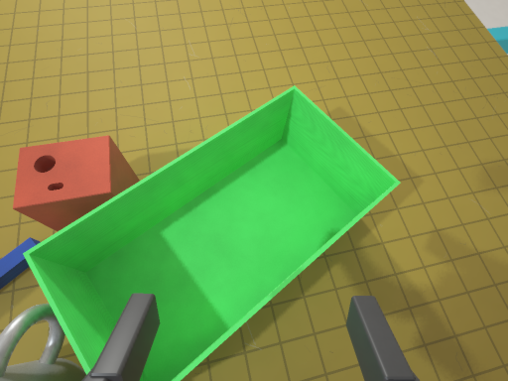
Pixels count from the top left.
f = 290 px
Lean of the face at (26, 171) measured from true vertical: 90 degrees
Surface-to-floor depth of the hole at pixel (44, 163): 0.5 inches
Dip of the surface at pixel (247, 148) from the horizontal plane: 90 degrees
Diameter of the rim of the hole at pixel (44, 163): 0.5 inches
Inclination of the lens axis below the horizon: 65 degrees
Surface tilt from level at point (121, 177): 90 degrees
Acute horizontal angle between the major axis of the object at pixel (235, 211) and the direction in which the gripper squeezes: 40 degrees
